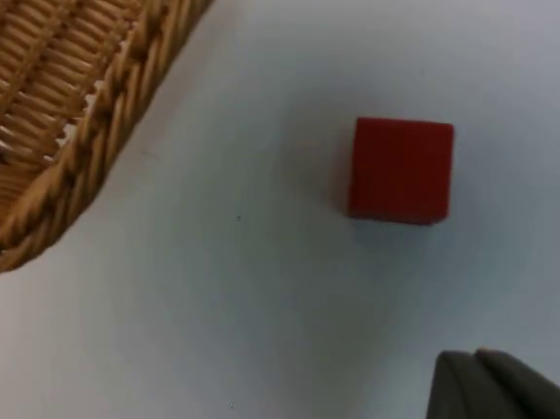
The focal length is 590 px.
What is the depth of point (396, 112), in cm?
35.6
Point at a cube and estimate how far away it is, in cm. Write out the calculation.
Pixel: (401, 169)
Endpoints: (352, 168), (450, 175)
Span in the image = sqrt((450 - 352)^2 + (175 - 168)^2) = 98 px
Real span: about 4.8 cm
Depth = focal length * real span / span in the image = 590 * 4.8 / 98 = 28.9 cm
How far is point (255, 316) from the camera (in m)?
0.35
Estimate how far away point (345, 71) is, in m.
0.36
